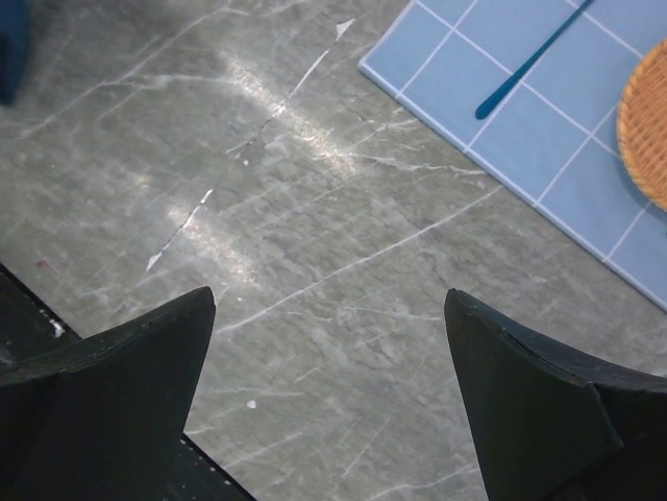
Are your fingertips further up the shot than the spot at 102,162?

No.

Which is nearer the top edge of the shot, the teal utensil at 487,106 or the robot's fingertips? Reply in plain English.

The teal utensil at 487,106 is closer to the top edge than the robot's fingertips.

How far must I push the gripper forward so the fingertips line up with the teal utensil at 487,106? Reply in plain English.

The fingertips would draw even with the teal utensil at 487,106 after a forward move of 10.6 in.

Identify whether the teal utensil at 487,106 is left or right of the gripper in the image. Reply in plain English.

In this image, the teal utensil at 487,106 sits on the gripper's right.

